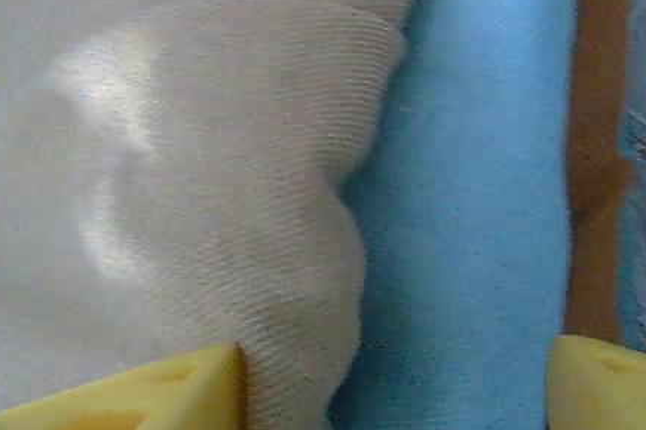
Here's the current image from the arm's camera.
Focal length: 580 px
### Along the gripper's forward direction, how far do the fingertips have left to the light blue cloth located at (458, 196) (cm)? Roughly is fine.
around 3 cm

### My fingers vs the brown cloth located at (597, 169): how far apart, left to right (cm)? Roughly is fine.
5 cm right

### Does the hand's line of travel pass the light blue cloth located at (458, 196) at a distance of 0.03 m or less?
yes

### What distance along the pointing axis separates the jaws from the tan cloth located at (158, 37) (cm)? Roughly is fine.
around 5 cm

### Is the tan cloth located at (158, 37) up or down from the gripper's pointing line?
up

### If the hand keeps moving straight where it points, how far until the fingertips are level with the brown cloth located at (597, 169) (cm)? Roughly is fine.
around 7 cm

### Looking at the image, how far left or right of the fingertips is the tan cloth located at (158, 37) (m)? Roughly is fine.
0.05 m left

